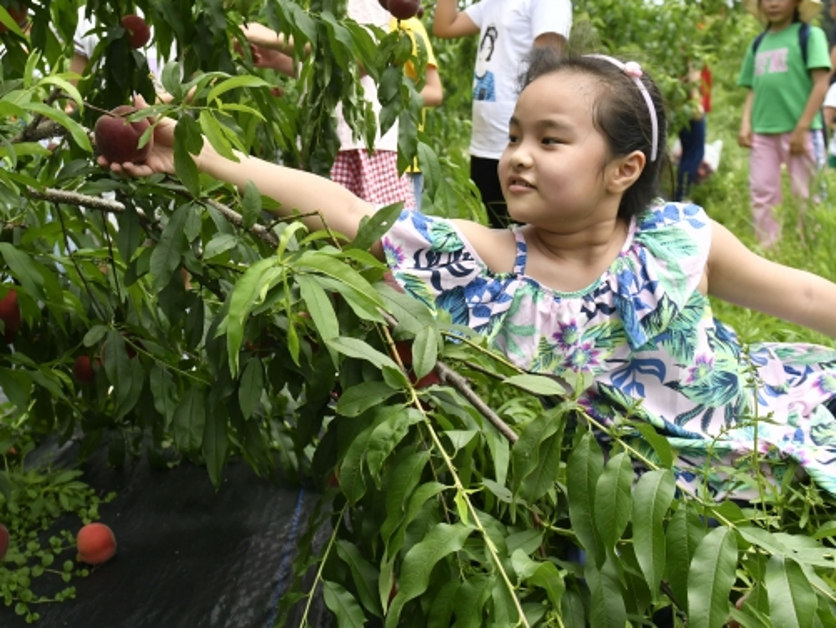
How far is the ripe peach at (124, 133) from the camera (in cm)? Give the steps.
Opposite edges: (122, 105), (121, 163)
True span: about 7.6 cm
Span in the image = sqrt((122 - 121)^2 + (163 - 105)^2) = 58 px
Focal length: about 940 px
Distance from the camera = focal length * true span / span in the image = 940 * 7.6 / 58 = 123.2 cm
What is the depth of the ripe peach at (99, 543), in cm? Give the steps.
Opposite edges: (96, 522), (96, 565)
True span: about 8.3 cm
Span in the image = 565 - 522 = 43 px
Distance from the camera = focal length * true span / span in the image = 940 * 8.3 / 43 = 181.4 cm
